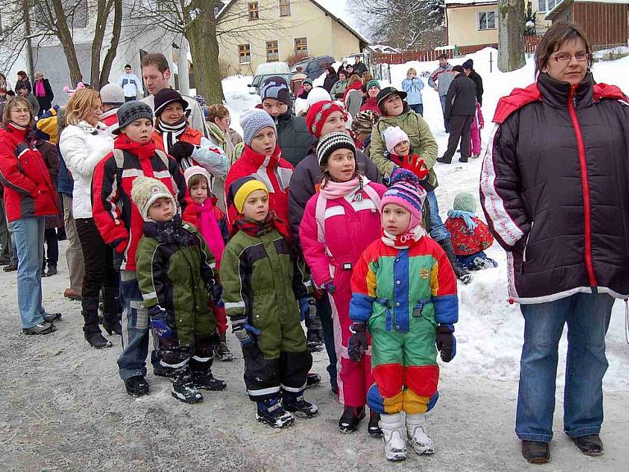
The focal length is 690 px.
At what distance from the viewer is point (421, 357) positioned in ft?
12.5

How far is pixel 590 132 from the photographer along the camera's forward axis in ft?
11.6

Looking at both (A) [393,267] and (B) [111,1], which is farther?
(B) [111,1]

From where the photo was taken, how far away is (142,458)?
406 cm

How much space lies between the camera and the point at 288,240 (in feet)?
14.7

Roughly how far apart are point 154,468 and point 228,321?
2348 millimetres

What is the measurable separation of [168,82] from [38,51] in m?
23.6

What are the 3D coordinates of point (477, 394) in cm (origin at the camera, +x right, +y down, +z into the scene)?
(112, 109, 475)

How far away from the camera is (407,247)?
12.6 ft

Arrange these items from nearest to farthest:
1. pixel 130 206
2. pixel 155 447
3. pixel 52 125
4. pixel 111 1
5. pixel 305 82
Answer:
1. pixel 155 447
2. pixel 130 206
3. pixel 52 125
4. pixel 305 82
5. pixel 111 1

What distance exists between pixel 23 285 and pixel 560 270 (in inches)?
199

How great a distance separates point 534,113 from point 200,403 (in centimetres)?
290

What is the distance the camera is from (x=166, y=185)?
195 inches

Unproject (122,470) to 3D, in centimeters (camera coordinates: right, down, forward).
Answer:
(-109, 133, 393)

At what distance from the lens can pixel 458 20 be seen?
4773 centimetres

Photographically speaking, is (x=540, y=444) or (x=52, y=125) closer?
(x=540, y=444)

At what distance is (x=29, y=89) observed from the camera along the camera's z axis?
21618 millimetres

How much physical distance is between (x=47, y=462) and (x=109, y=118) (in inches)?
134

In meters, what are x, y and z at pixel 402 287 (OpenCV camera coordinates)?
(0.48, 0.28, 3.80)

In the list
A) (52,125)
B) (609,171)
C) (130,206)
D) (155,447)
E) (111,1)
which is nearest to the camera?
(609,171)

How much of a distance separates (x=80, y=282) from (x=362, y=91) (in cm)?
693

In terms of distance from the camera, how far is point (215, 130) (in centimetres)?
741

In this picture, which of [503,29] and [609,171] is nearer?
[609,171]
